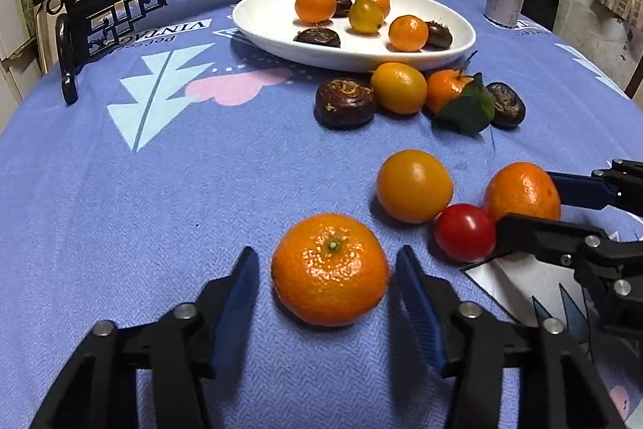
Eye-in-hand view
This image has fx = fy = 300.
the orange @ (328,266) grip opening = 42 mm
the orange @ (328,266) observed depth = 100 mm
